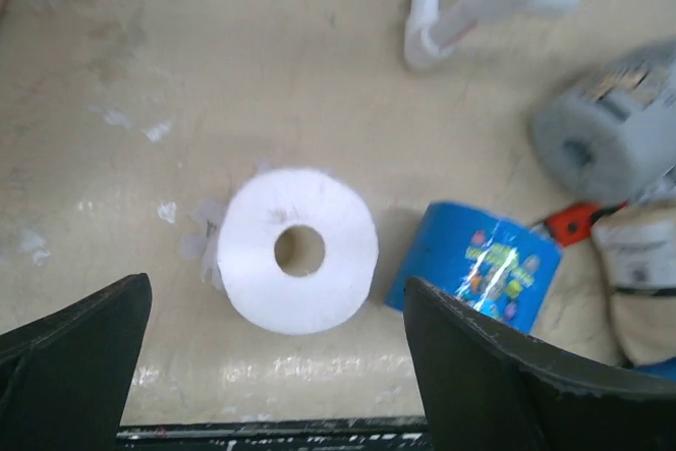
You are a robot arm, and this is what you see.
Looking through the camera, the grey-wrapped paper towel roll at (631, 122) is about 35.8 cm away.
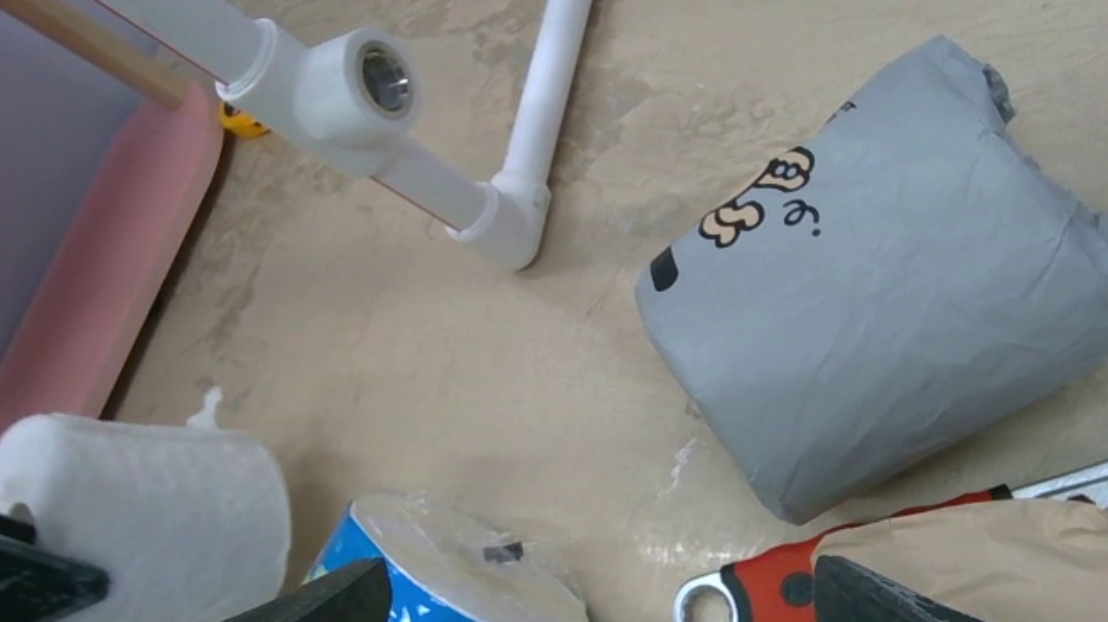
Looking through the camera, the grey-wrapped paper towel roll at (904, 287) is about 20.3 cm away.
